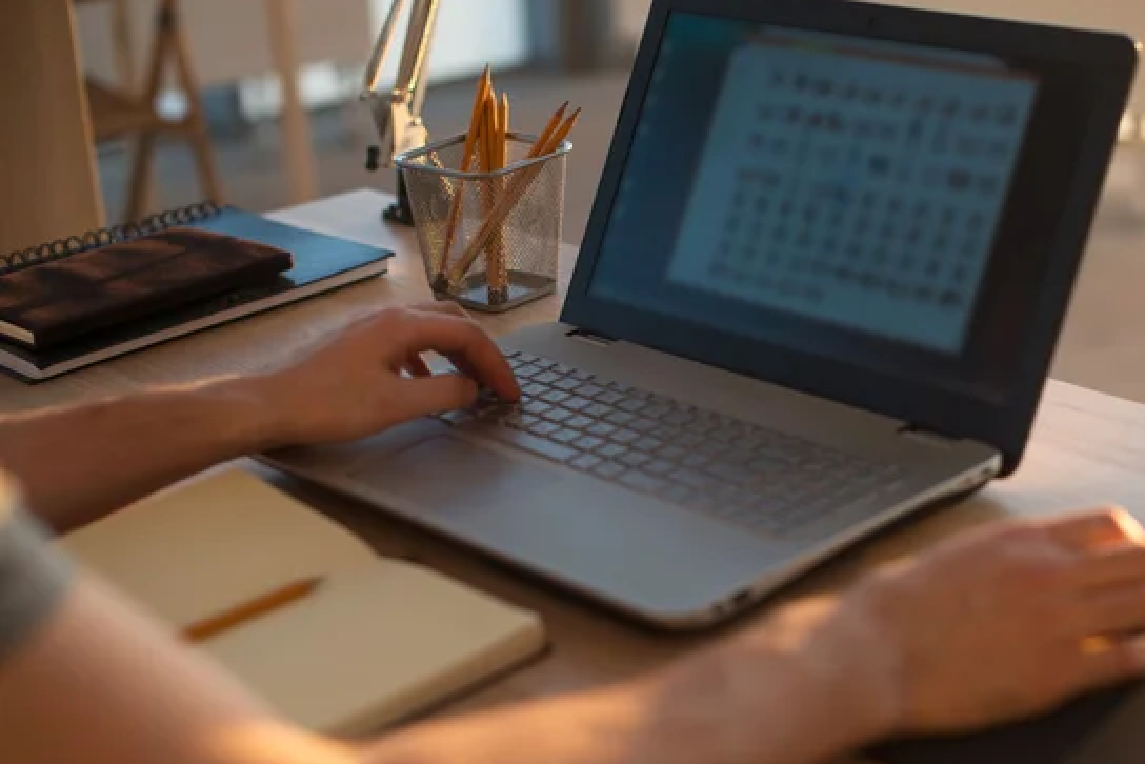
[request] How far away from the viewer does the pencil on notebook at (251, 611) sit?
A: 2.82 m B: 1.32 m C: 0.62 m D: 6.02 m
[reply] B
